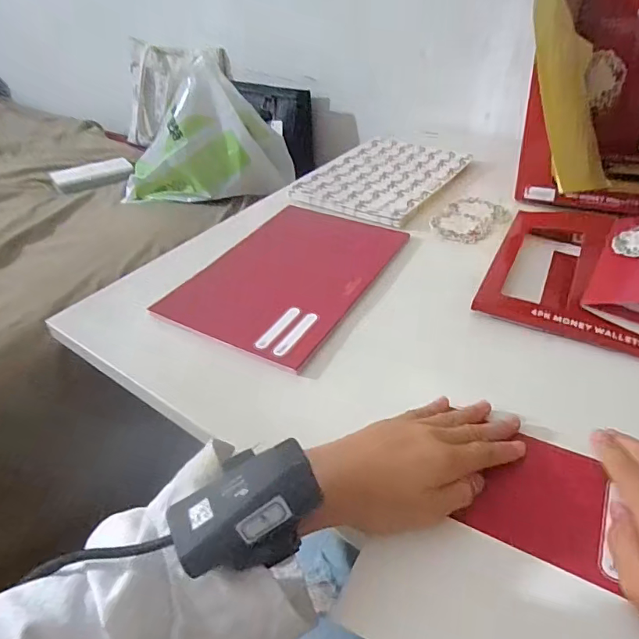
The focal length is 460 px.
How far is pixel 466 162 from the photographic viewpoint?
0.709 meters

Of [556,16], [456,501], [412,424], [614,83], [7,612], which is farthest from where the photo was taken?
[614,83]

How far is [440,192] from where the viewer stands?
2.108 ft

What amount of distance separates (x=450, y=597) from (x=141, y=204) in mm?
860

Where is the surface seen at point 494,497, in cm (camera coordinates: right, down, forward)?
(11.7, 11.9, 30.7)

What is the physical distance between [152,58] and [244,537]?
49.21 inches

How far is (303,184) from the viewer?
66.0cm

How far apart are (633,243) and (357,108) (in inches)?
27.31

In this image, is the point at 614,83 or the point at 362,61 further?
the point at 362,61

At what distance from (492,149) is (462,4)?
0.832 ft

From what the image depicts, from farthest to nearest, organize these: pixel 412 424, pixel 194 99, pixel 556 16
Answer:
pixel 194 99, pixel 556 16, pixel 412 424

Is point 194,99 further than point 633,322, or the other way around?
point 194,99

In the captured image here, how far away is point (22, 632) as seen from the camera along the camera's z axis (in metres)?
0.198

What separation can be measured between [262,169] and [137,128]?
0.551 m

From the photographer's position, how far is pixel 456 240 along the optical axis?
54.8cm

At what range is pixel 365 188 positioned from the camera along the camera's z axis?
2.126ft

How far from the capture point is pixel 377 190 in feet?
2.109

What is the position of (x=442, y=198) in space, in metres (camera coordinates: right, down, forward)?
(0.168, -0.165, 0.628)

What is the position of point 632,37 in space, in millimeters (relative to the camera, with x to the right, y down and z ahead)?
(421, -379, 620)

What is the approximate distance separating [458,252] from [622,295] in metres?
0.169

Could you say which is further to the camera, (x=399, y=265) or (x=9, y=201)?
(x=9, y=201)

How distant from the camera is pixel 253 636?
0.226 metres

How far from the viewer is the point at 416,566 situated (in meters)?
0.262
